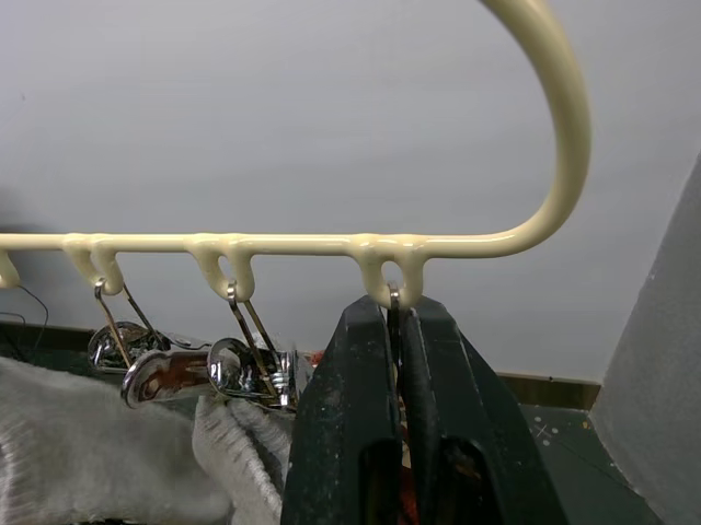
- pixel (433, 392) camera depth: 6 centimeters
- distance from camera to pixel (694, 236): 67 centimeters
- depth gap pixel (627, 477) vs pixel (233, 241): 76 centimeters
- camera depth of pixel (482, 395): 7 centimeters
